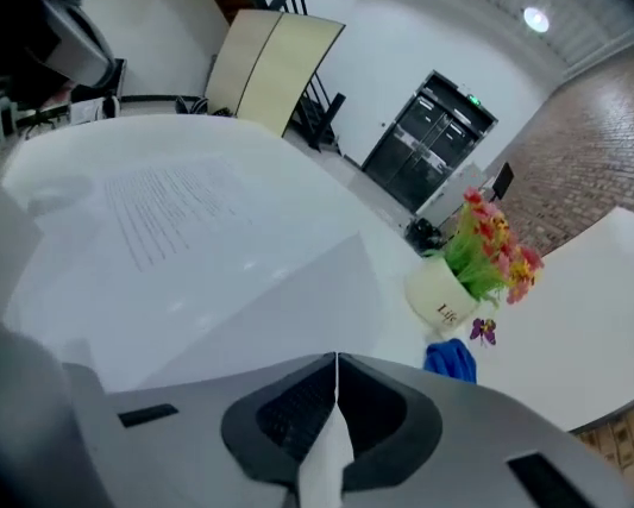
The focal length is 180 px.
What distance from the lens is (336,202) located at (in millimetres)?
349

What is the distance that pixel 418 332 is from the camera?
0.209m

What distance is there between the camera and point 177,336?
0.096 metres

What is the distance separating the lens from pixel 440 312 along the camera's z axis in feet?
0.703

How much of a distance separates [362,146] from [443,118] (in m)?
2.230

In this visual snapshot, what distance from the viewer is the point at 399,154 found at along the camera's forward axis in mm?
4155

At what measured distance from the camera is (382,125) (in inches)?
156.50

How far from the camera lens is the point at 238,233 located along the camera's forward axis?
18.2cm

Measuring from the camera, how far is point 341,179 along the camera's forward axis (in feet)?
11.158

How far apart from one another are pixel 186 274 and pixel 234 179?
0.555ft

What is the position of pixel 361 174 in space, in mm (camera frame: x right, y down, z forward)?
(1127, -2133, 4486)

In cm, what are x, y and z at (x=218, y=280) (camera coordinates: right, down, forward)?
(-8.1, 2.0, 13.9)

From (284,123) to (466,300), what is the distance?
2443 millimetres

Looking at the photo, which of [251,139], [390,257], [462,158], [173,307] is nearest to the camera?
[173,307]

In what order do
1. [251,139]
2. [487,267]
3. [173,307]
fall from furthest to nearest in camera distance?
[251,139] > [487,267] > [173,307]

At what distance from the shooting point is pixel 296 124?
13.474 ft

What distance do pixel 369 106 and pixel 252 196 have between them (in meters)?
5.446

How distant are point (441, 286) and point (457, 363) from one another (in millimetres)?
105

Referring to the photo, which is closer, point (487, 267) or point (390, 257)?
point (487, 267)

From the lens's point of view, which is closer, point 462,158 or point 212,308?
point 212,308

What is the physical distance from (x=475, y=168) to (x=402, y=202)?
2.101m

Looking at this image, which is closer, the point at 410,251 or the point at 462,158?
the point at 410,251

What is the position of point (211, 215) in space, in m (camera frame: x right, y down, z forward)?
(-0.112, -0.041, 0.179)
